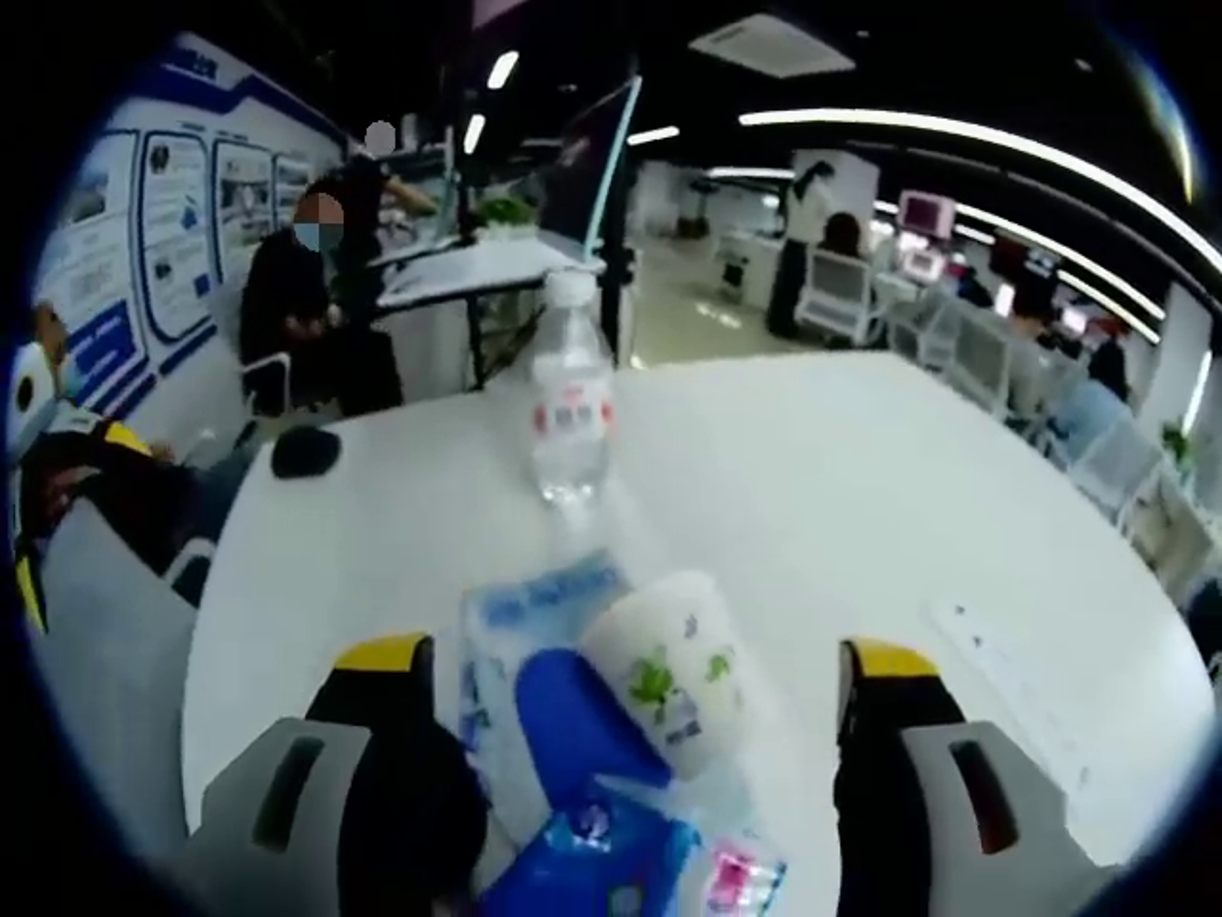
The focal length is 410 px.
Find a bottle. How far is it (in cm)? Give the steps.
Pixel: (569, 367)
Edges: (533, 385), (610, 385)
Apparent span = 610 − 533 = 77 px
Actual span ≈ 5.1 cm
Depth = focal length × actual span / apparent span = 410 × 5.1 / 77 = 27.2 cm
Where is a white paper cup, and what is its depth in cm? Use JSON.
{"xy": [663, 648], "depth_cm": 15.5}
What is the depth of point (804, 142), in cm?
342.4
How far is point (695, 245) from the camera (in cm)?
451.4
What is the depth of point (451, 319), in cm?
154.5
